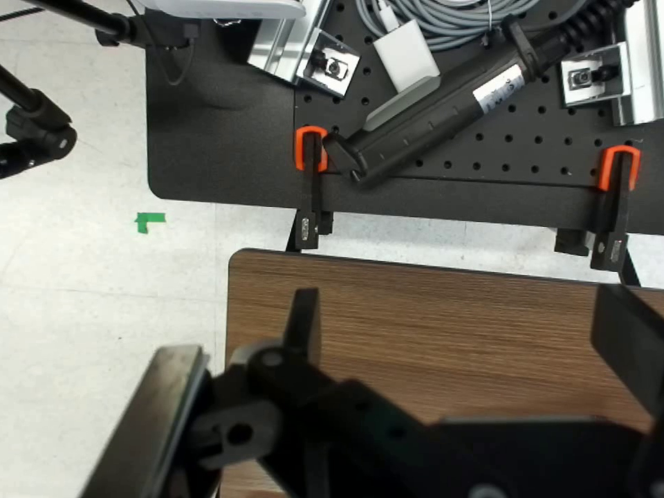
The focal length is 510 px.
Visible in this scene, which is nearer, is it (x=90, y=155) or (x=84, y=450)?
(x=90, y=155)

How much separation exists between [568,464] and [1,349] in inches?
64.16

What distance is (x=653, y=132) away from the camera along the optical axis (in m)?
0.47

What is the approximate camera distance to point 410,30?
46.8 centimetres

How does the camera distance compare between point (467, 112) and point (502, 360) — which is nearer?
point (467, 112)

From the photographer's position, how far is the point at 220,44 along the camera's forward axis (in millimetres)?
520

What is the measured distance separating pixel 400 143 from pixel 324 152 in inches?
3.45

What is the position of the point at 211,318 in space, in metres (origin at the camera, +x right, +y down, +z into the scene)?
(-0.303, 0.176, 1.317)

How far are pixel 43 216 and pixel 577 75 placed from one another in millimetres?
1283

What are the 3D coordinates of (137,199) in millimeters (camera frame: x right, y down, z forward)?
(-472, -121, 1286)

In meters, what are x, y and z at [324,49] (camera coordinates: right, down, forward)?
(-0.007, -0.194, 0.496)

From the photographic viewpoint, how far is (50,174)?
1.30 meters

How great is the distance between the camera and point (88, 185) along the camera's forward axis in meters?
1.30

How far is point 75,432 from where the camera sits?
1.44 m

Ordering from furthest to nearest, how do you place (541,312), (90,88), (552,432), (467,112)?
1. (90,88)
2. (541,312)
3. (467,112)
4. (552,432)

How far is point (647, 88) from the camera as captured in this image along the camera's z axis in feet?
1.45

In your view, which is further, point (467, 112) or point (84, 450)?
point (84, 450)

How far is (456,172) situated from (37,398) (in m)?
1.38

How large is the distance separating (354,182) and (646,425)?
41.4 cm

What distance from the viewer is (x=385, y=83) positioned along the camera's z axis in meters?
0.50

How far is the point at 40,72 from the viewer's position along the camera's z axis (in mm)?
1263

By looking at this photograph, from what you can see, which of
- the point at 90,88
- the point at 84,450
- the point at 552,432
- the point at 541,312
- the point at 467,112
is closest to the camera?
the point at 552,432

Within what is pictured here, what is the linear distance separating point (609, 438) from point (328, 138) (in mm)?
434
